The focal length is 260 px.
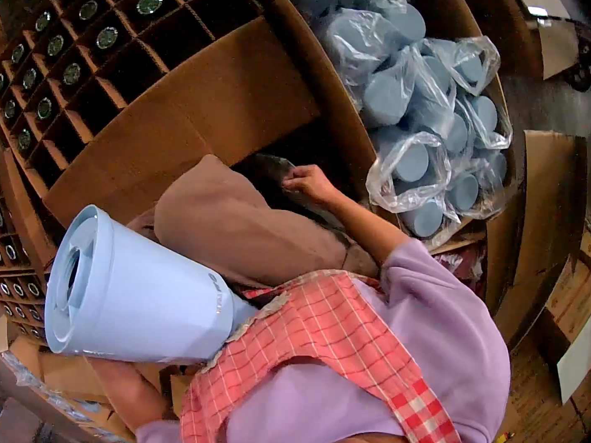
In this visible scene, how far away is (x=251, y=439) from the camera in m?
0.156

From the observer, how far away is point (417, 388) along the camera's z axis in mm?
145

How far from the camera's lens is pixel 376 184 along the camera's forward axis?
0.440m

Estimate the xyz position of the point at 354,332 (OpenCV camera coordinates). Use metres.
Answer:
(0.052, 0.093, 0.201)

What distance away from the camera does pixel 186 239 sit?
0.279m

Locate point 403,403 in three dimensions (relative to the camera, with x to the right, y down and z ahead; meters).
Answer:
(0.084, 0.126, 0.140)

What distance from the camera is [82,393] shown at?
0.553 meters

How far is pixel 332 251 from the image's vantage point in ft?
1.239

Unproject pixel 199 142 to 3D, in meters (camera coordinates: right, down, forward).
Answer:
(-0.182, -0.156, 0.461)

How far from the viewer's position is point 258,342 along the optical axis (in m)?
0.237

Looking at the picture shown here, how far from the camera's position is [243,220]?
11.88 inches

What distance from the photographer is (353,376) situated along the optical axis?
0.170 metres
